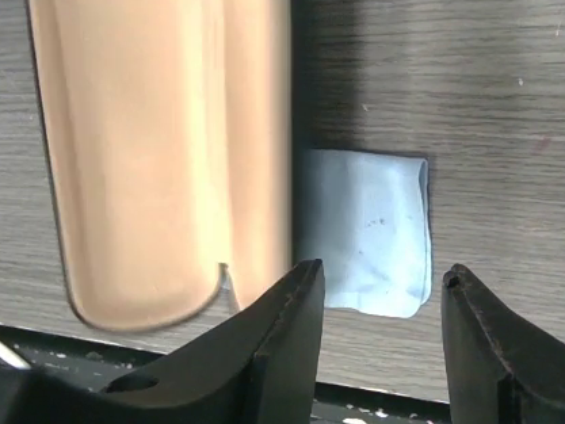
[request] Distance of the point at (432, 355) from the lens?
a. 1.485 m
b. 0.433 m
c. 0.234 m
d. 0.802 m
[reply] c. 0.234 m
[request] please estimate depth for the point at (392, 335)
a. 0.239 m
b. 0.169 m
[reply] a. 0.239 m
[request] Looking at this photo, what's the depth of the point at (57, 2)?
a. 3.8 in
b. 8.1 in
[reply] b. 8.1 in
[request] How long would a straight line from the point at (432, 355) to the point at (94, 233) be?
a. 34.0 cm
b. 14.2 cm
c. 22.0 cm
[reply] b. 14.2 cm
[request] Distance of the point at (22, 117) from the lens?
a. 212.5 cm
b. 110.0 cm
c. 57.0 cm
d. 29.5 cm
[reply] d. 29.5 cm
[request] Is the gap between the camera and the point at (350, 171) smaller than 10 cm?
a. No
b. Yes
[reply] a. No
